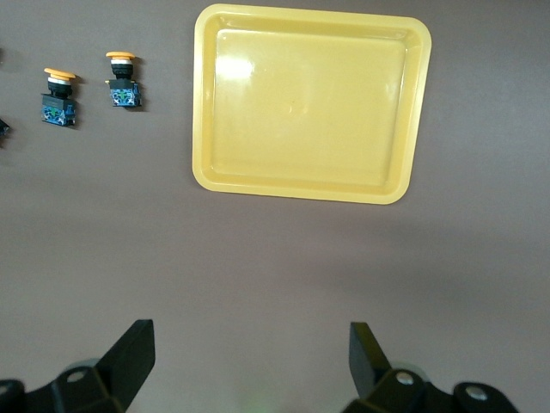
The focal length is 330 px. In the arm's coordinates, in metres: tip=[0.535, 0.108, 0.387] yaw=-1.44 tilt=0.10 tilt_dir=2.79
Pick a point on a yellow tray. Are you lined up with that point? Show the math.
Yellow tray: pixel (308, 96)
Where the gripper would land: (278, 196)
Offset right in the image: about 0.046 m
Offset up in the image: about 0.155 m
Image right, in the arm's axes = (cos(yaw), sin(yaw)) = (cos(-1.44), sin(-1.44)) = (0.130, -0.991)
Image up, in the arm's axes = (-sin(yaw), cos(yaw)) = (0.991, 0.130)
Move = offset right * image right + offset up * image up = 0.046 * (0.130, -0.991) + 0.155 * (0.991, 0.130) = (0.160, -0.025) m
Target = tip + move = (0.535, 0.108) + (0.160, -0.025) = (0.695, 0.083) m
Length of the move = sqrt(0.160^2 + (-0.025)^2) = 0.162 m
Lined up (within 0.02 m)? 0.162 >= 0.02, so no
